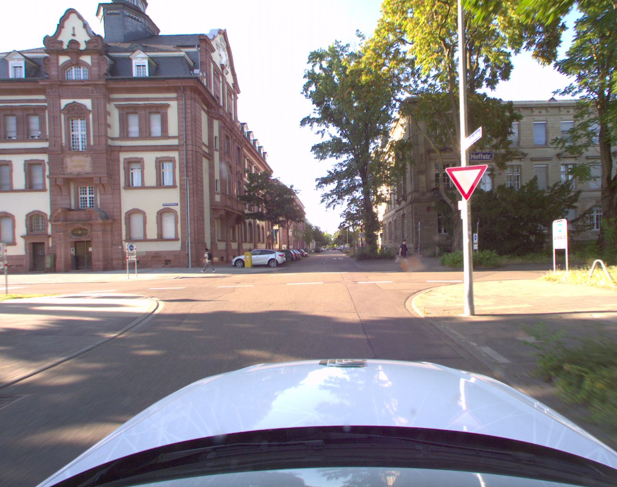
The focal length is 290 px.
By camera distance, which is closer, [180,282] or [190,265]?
[180,282]

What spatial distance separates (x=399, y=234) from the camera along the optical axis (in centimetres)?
3706

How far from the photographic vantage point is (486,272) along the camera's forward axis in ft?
48.1

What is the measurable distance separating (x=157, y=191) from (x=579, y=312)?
2763 centimetres

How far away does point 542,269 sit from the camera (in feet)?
49.7

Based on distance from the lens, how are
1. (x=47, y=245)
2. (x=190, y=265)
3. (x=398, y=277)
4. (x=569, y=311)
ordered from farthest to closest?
(x=47, y=245) → (x=190, y=265) → (x=398, y=277) → (x=569, y=311)

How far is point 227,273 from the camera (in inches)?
803

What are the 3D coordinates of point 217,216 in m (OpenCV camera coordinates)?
(-8.46, -2.57, 29.03)

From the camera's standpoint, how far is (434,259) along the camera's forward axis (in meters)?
24.4

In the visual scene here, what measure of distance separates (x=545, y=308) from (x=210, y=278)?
1562 centimetres

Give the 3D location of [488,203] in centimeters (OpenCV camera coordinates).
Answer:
(1403, -309, 2140)

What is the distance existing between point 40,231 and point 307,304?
29.0m

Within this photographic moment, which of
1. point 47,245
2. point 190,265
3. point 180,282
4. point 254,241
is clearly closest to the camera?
point 180,282

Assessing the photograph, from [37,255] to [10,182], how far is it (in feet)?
20.3

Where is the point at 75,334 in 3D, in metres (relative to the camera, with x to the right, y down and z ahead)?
(-4.50, 1.76, 6.22)

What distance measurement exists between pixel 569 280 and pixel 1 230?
38926mm

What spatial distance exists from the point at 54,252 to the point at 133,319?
25.0 metres

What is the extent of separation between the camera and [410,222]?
3146 cm

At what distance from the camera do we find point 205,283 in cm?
1454

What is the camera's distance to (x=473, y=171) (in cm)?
592

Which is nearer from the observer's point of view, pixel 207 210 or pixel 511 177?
pixel 207 210

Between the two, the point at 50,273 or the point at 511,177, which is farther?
the point at 511,177

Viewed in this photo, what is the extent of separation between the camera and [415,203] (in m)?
30.4
